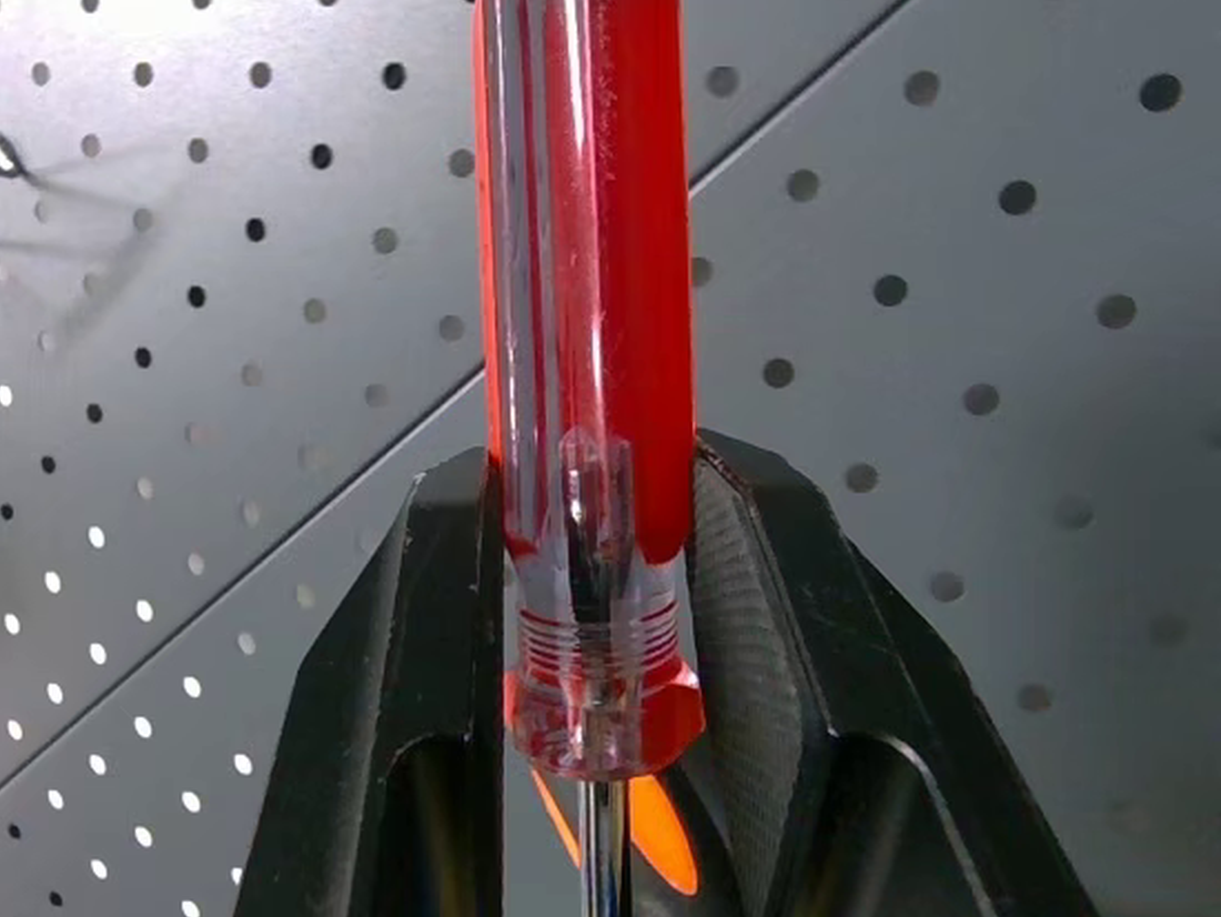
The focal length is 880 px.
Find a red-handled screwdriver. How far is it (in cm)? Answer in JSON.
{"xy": [584, 340], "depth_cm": 8.8}
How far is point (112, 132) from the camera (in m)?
0.22
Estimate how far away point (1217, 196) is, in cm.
14.3
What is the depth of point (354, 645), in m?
0.07
